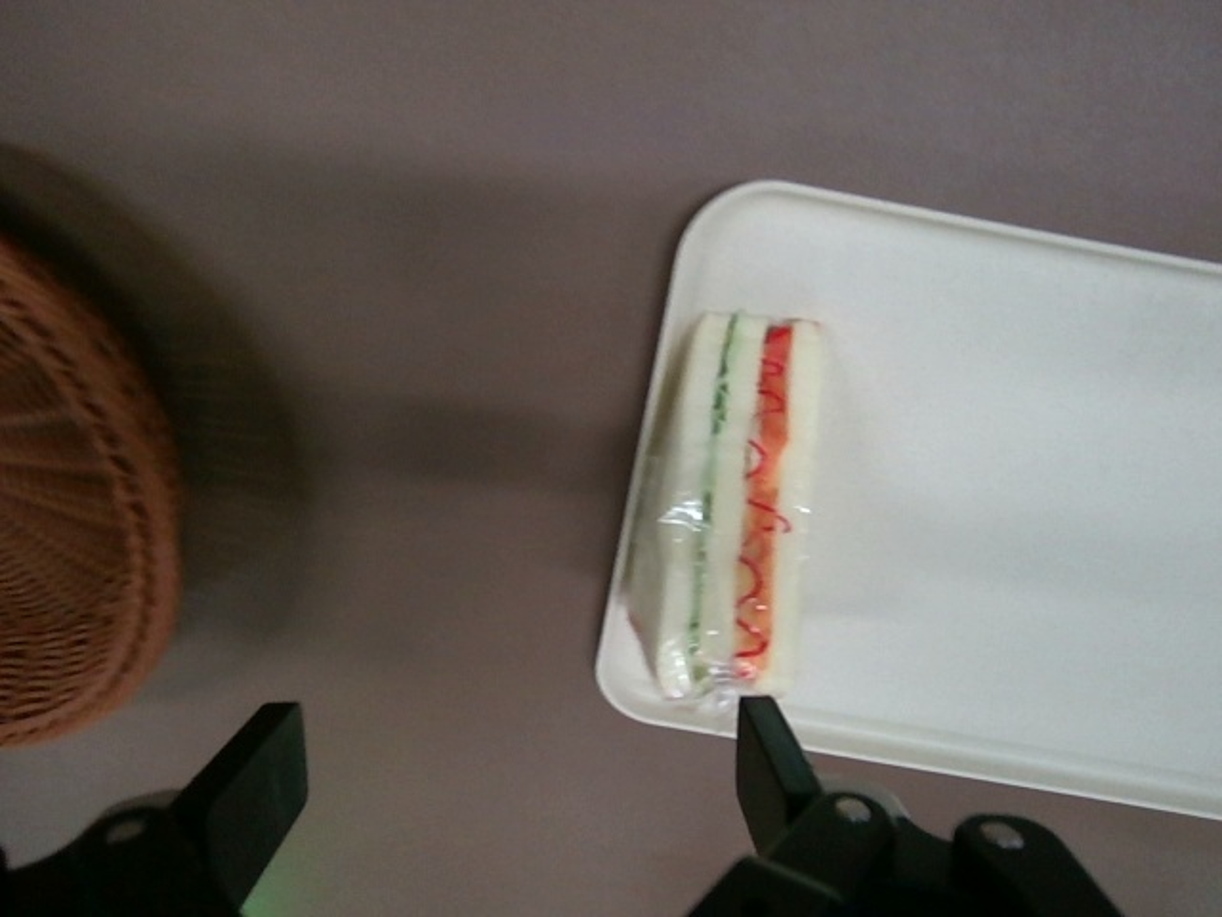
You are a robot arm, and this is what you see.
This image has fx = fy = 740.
Do you think the reddish-brown basket or the sandwich is closer to the camera?
Answer:
the sandwich
How far is the cream tray from where the picture was taken? No need to be exact.
Answer:
0.32 metres
Work out how long the sandwich is. No need to be exact.
Answer:
0.15 metres
